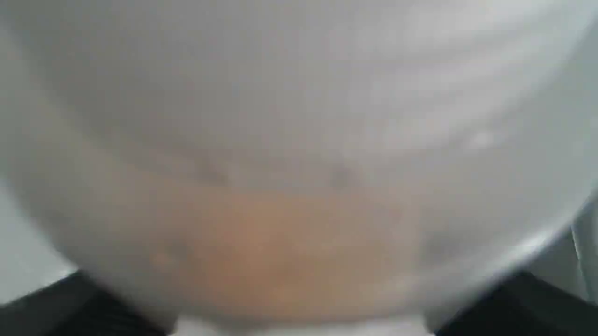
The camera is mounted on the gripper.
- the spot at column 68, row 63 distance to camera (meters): 0.226
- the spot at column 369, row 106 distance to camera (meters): 0.227
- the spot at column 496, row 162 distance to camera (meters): 0.212
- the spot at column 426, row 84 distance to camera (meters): 0.234
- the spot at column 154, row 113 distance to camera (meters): 0.222
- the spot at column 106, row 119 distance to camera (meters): 0.220
